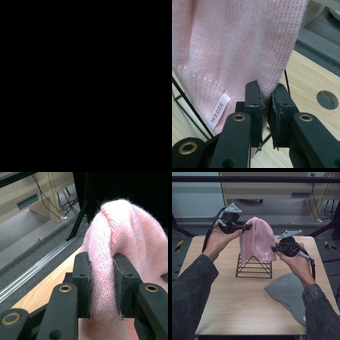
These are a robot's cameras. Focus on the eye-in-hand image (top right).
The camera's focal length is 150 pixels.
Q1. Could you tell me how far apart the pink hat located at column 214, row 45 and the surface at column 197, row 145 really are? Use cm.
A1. 11.3 centimetres

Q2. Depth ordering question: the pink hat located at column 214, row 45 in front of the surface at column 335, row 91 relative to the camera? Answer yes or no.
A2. yes

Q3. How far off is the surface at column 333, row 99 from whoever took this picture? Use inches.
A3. 13.9 inches

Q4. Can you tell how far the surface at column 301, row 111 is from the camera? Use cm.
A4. 32.4 centimetres

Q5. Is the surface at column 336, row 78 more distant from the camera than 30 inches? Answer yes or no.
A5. no

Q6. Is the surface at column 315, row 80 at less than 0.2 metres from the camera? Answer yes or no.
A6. no

